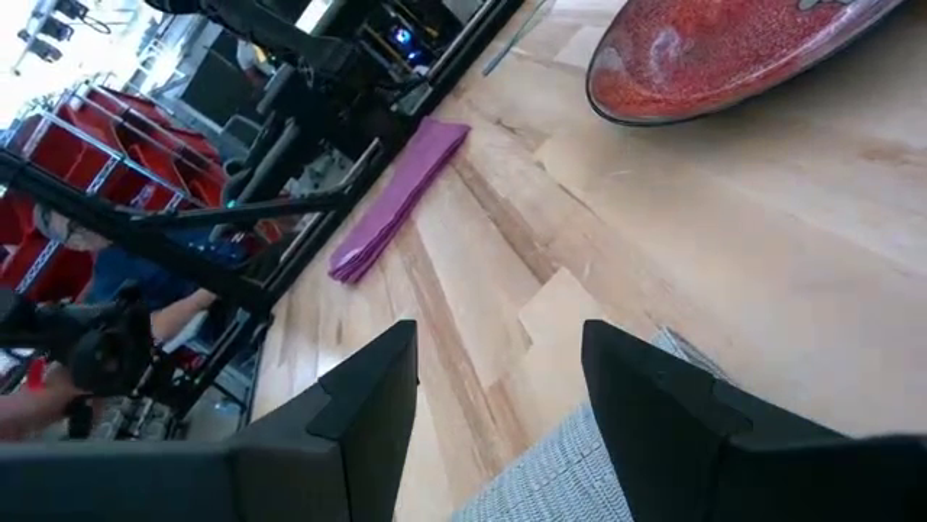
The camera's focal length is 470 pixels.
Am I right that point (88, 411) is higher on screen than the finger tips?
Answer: no
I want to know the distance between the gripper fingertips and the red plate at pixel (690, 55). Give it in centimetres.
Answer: 28.4 cm
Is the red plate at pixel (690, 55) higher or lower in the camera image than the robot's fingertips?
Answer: higher
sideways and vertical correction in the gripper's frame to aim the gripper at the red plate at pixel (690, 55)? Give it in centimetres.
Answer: 13.9 cm right, 7.5 cm up
